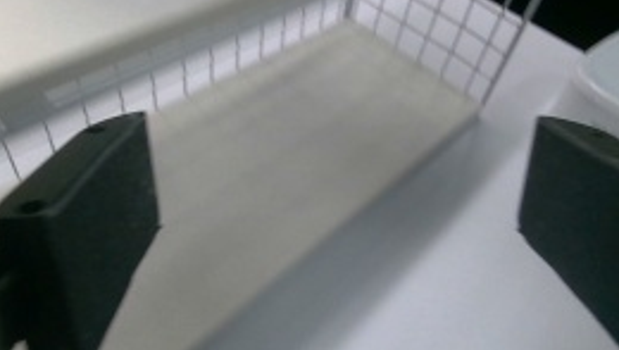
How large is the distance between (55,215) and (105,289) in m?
0.019

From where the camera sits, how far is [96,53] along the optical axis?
0.387 ft

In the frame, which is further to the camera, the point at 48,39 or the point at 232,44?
the point at 232,44

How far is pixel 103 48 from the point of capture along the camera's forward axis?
4.67 inches

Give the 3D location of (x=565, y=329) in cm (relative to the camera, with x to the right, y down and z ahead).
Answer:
(15.7, 9.5, 32.0)

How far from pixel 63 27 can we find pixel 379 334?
0.241 m

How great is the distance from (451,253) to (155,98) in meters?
0.233

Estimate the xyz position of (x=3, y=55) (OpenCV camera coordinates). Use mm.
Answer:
(-67, -26, 110)

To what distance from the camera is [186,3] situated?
133 mm

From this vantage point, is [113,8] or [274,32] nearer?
[113,8]

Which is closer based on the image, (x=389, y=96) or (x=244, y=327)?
(x=244, y=327)

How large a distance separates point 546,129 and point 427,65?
1.279 ft

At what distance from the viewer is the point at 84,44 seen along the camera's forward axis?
117mm

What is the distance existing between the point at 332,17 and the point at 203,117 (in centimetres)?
18.3

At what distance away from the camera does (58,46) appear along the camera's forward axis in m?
0.115

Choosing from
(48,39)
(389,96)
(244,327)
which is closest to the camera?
(48,39)

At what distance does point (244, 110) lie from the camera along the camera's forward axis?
0.380 m

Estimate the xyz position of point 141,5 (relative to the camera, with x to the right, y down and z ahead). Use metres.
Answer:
(-0.043, -0.043, 0.130)

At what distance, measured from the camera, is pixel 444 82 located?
43.8 centimetres

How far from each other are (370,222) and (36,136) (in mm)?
234

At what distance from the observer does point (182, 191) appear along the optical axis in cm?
32.5

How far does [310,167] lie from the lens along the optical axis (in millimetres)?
354

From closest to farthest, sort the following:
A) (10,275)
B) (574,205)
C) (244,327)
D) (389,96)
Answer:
(10,275) < (574,205) < (244,327) < (389,96)
